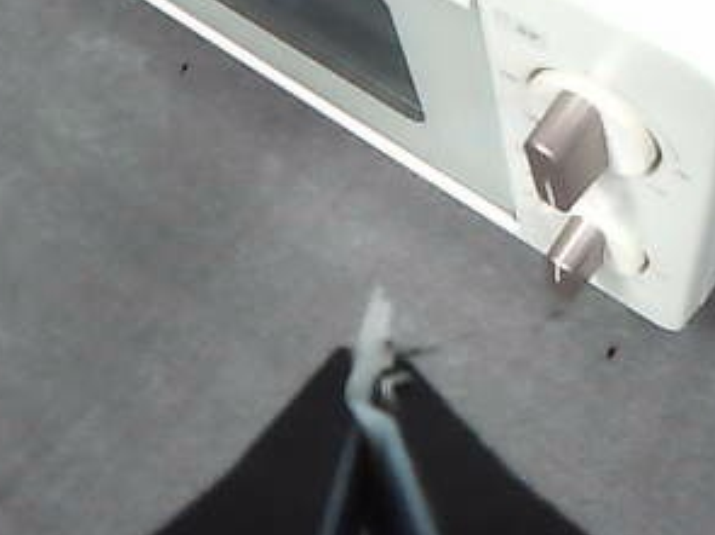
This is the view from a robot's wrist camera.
Test: one of the knobs width greater than 0.047 metres?

no

Checking: how far is the knobs from my camera right now in metres? Just the number.

0.251

